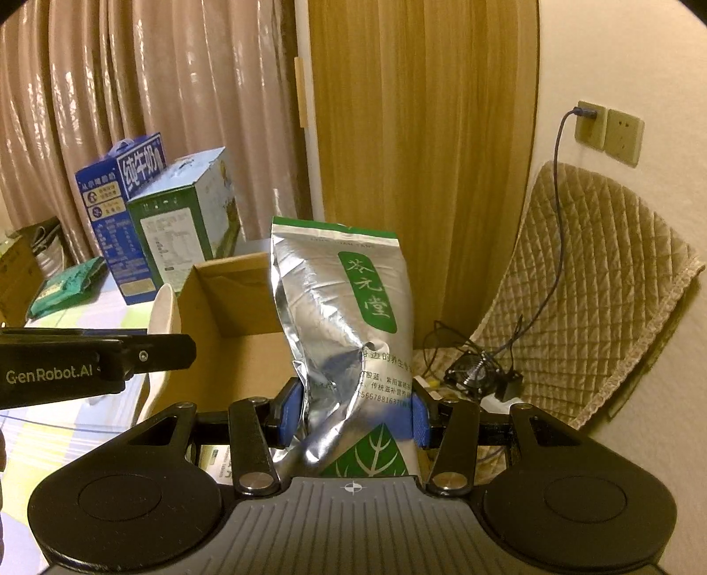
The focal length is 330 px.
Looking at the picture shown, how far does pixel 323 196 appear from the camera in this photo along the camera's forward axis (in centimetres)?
65.6

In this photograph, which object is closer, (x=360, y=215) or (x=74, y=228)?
(x=360, y=215)

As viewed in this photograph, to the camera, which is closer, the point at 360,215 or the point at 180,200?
the point at 180,200

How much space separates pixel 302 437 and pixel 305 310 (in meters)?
0.051

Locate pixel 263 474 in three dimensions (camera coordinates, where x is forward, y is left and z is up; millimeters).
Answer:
(59, 18, -34)

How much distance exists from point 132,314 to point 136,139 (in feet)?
1.116

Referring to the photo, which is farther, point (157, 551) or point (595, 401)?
point (595, 401)

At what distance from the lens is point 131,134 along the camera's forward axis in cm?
107.1

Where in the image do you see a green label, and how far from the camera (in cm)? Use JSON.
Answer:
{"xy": [368, 292], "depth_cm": 14.1}

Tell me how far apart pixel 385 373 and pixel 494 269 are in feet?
2.746

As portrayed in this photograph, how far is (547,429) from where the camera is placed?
2.84 inches

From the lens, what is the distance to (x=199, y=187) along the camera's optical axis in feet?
1.473

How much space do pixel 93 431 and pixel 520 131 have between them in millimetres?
979

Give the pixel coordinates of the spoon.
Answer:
(166, 310)

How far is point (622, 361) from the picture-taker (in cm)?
39.6

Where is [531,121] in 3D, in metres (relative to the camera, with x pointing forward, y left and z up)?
(0.597, -0.417, 0.426)

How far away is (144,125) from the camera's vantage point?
1.099 m

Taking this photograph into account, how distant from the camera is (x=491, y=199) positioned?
0.721 meters

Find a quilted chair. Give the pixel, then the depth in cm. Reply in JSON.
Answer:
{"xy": [597, 288], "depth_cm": 46.5}

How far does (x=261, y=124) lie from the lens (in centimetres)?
120.6
